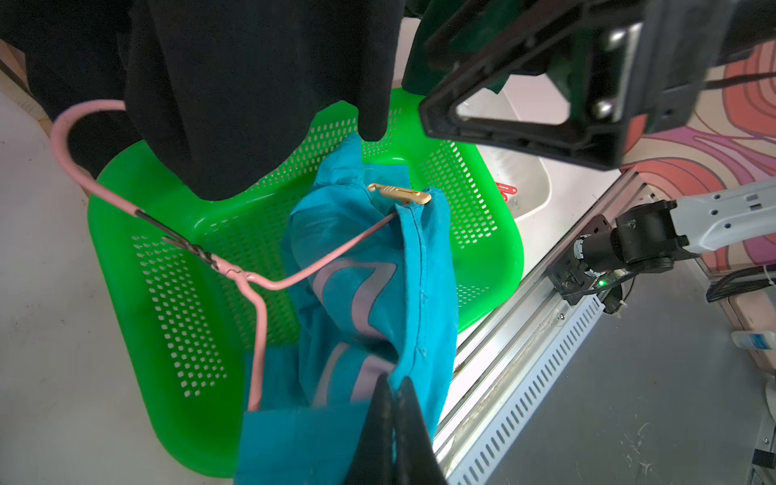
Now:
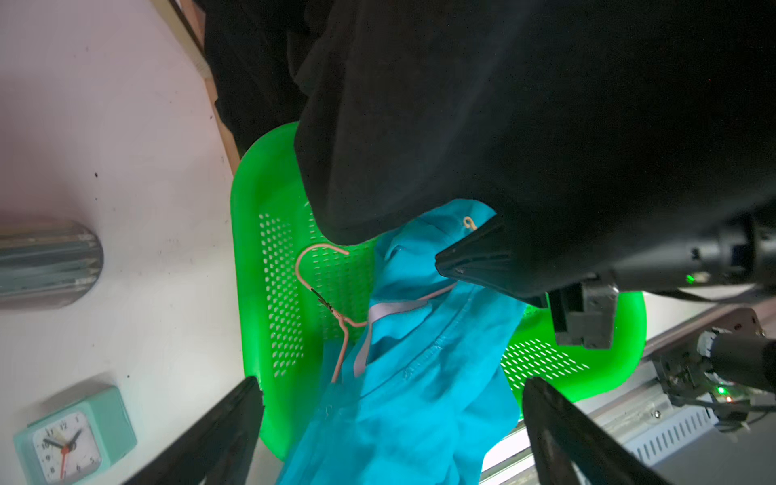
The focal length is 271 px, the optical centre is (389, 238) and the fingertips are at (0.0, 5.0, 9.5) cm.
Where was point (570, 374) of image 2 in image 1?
[475, 298]
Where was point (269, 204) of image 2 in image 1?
[144, 225]
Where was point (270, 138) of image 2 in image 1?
[126, 155]
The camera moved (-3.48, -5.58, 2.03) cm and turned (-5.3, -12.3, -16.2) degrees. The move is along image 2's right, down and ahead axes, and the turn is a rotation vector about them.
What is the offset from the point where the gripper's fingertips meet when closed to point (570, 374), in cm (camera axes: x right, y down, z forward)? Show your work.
In image 1: (475, 298)
Lens distortion: small
With the camera's turn undone = (475, 298) rotated by (5.3, 12.3, 16.2) degrees = (522, 308)
Disparity in y = 308 - 374 = -66 px
Pixels from centre = 308 - 238 = 70 px
Depth = (focal length × move down - pixels from centre × move ahead) / disparity = (271 × (-5.58) - 70 × 2.03) / (-66) = (-1512.18 - 142.1) / (-66) = -1654.28 / (-66) = 25.1 cm
Right of the camera ≈ 16.8 cm
Down from the camera ≈ 11.8 cm
From the fingertips = (right, down, depth) - fingertips = (16.8, 11.8, 25.1) - (0.0, 5.0, 9.5) = (16.8, 6.8, 15.6) cm
Between the fingers? no
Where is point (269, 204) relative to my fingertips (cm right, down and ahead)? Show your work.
In image 1: (144, 225)
Lens distortion: small
With the camera's turn undone = (144, 225) rotated by (5.3, 12.3, 16.2) degrees = (244, 152)
Disparity in y = 152 - 204 = -52 px
Pixels from centre = 152 - 238 = -86 px
Depth = (focal length × move down - pixels from centre × move ahead) / disparity = (271 × (-5.58) - (-86) × 2.03) / (-52) = (-1512.18 - (-174.58)) / (-52) = -1337.6 / (-52) = 25.7 cm
Right of the camera = (x - centre x) × depth / focal length = (269 - 389) × 25.7 / 271 = -11.4 cm
Down from the camera = (y - centre y) × depth / focal length = (204 - 238) × 25.7 / 271 = -3.2 cm
From the fingertips = (right, down, depth) - fingertips = (-11.4, -3.2, 25.7) - (0.0, 5.0, 9.5) = (-11.4, -8.2, 16.2) cm
Between the fingers? no
